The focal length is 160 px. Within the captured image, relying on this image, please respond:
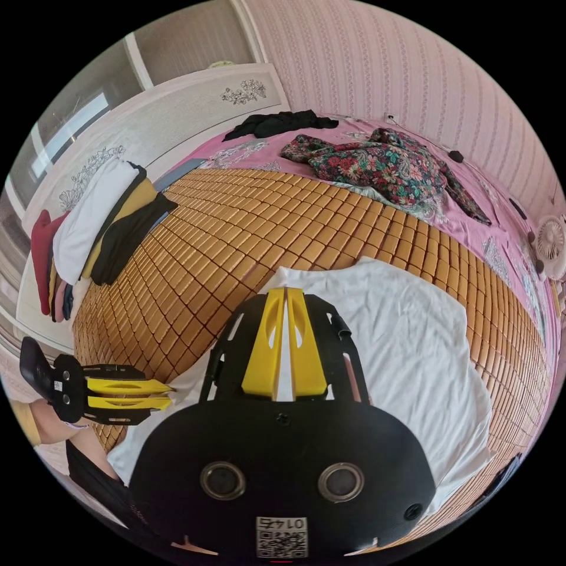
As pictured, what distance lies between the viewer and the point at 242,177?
0.39 metres

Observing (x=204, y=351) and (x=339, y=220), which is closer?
(x=204, y=351)

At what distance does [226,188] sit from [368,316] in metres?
0.43

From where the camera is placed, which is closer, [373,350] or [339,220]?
[373,350]

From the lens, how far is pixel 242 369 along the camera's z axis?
0.210ft

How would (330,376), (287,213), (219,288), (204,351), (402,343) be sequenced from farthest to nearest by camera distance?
(287,213) > (219,288) > (204,351) > (402,343) > (330,376)

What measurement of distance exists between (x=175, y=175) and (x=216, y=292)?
27.61 inches

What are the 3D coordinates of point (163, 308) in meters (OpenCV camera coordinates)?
(-0.197, 0.034, 0.234)

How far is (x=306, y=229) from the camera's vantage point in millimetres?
258

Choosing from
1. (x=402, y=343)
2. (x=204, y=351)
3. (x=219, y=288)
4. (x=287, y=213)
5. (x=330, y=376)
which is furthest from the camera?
(x=287, y=213)

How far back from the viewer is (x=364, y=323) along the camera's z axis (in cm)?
17.5

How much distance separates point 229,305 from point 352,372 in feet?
0.61

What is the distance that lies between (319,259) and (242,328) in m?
0.17

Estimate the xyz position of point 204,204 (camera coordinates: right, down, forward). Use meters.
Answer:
(-0.192, -0.207, 0.356)

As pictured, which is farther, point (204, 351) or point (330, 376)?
point (204, 351)

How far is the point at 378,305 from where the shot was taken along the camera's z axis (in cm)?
17.8

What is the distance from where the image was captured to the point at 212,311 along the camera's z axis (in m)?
0.22

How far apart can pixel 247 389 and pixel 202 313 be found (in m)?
0.19

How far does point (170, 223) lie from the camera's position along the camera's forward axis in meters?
0.35

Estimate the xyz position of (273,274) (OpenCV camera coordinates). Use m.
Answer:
(-0.012, -0.018, 0.227)

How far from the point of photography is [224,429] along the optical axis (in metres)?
0.04

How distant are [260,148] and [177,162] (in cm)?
51.4

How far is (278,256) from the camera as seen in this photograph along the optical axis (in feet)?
0.79
